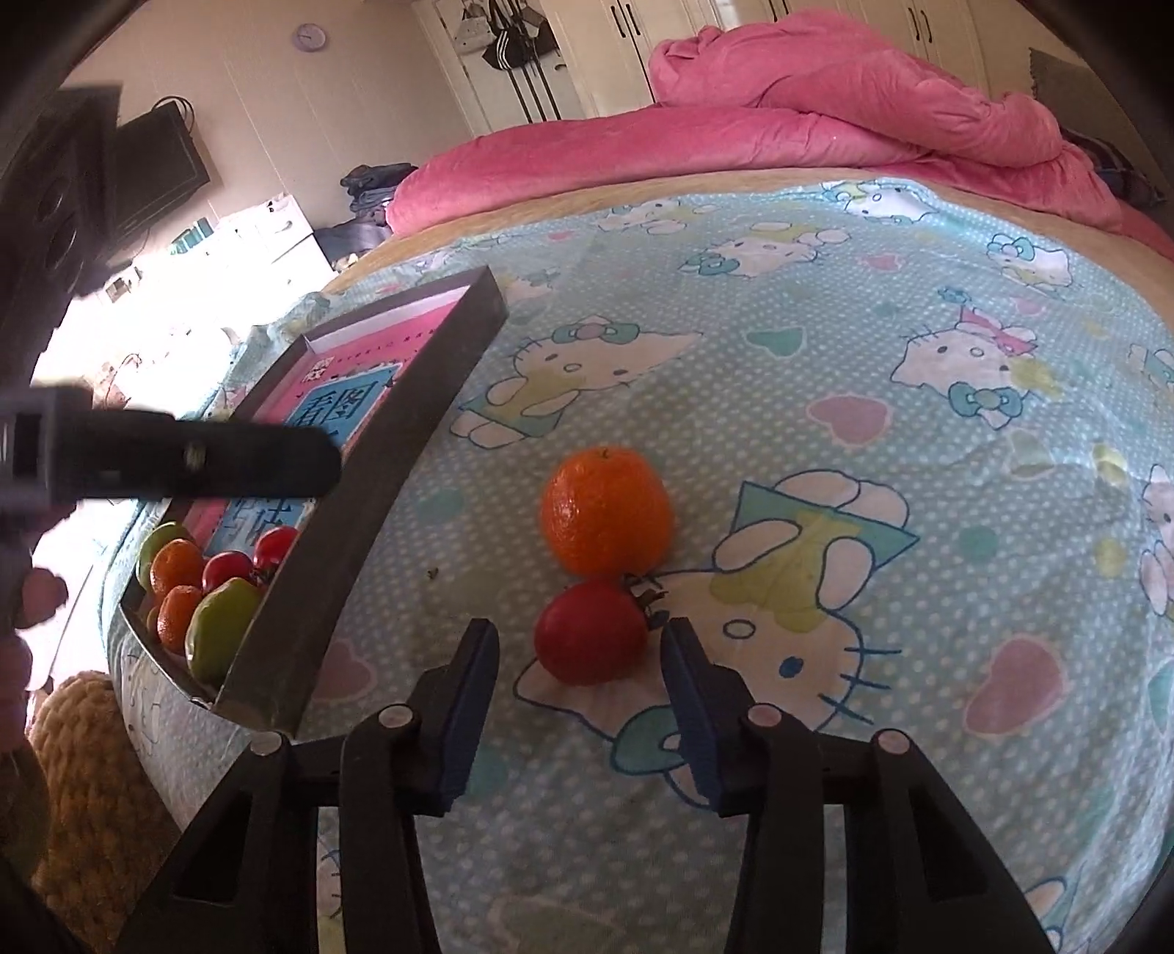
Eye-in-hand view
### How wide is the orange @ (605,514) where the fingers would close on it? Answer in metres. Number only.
0.041

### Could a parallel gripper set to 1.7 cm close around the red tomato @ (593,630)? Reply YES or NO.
NO

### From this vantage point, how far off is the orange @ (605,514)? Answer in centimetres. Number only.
12.7

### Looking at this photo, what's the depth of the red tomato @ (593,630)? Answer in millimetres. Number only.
116

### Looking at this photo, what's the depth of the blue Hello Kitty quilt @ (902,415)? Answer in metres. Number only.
0.144

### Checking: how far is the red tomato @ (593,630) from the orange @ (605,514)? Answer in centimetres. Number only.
3.3

